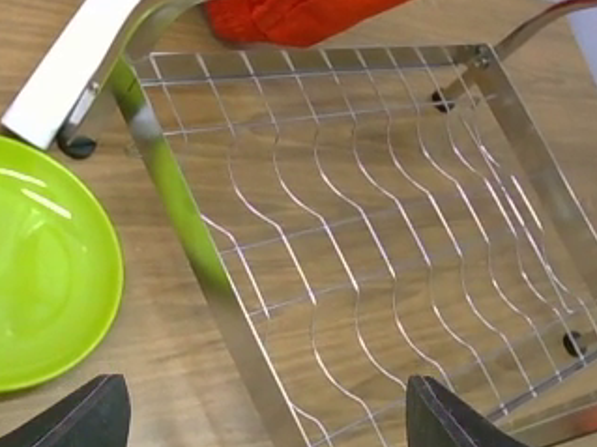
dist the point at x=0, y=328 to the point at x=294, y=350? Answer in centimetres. Straight line: 19.0 cm.
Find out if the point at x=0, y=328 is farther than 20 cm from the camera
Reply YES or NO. YES.
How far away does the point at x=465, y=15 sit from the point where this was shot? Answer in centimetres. I'd estimate 82.9 cm.
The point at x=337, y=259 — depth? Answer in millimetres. Its depth is about 550 mm.
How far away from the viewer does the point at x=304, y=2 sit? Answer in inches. The depth is 19.9 in.
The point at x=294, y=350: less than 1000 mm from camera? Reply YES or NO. YES.
